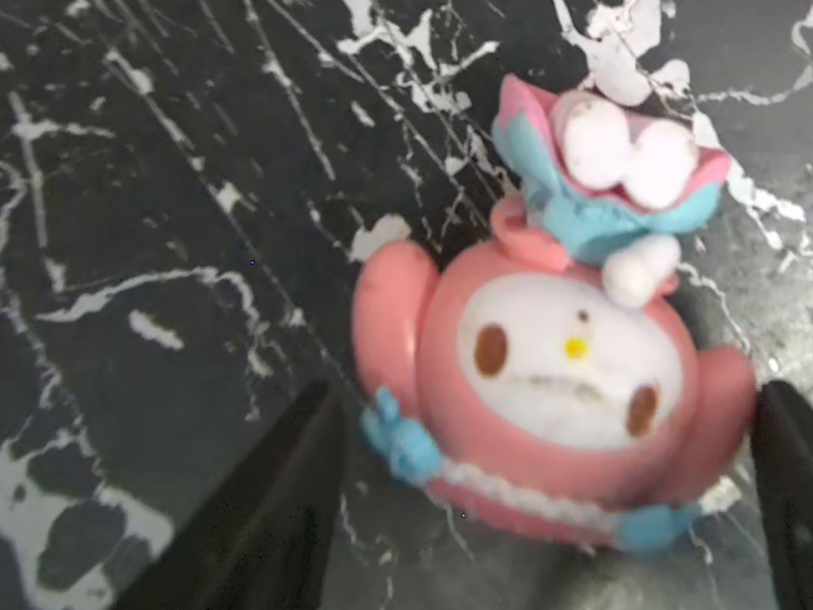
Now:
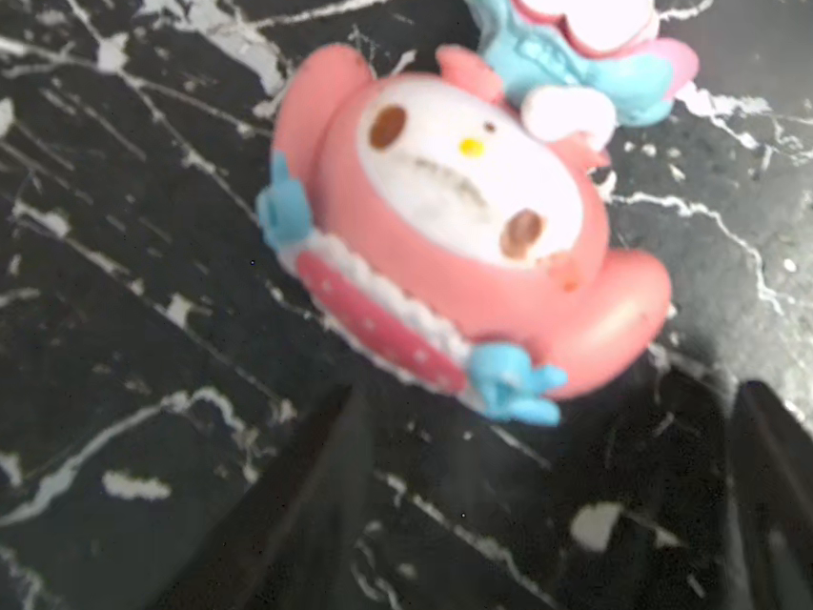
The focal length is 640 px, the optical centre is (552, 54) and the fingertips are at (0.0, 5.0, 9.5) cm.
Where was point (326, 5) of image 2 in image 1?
out of view
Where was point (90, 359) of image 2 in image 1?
[142, 210]
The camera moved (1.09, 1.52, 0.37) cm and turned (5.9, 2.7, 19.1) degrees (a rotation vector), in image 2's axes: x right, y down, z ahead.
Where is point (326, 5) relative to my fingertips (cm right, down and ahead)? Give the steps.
Match in image 1: out of view, so can't triangulate
Depth ≈ 11.8 cm
Right of the camera = (x - centre x) × depth / focal length = (326 - 552) × 11.8 / 640 = -4.2 cm
Down from the camera = (y - centre y) × depth / focal length = (5 - 54) × 11.8 / 640 = -0.9 cm
Offset = (right, down, depth) - fingertips = (-4.2, -0.9, 11.8) - (0.0, 5.0, 9.5) = (-4.2, -5.9, 2.3) cm
Between the fingers? no
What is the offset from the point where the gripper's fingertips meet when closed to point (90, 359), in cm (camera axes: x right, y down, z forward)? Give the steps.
Match in image 1: (142, 210)
Lens distortion: small
Without the rotation = (142, 210) rotated by (-5.9, -2.7, -19.1) degrees = (171, 429)
Shift in x = 171 - 90 = 81 px
Pixels from centre = 171 - 552 = -381 px
Depth = (focal length × move right - pixels from centre × move ahead) / shift = (640 × 1.09 - (-381) × 0.37) / 81 = (697.6 - (-140.97)) / 81 = 838.57 / 81 = 10.4 cm
Right of the camera ≈ -7.5 cm
Down from the camera ≈ 4.7 cm
Offset = (right, down, depth) - fingertips = (-7.5, 4.7, 10.4) - (0.0, 5.0, 9.5) = (-7.5, -0.3, 0.9) cm
Between the fingers? no
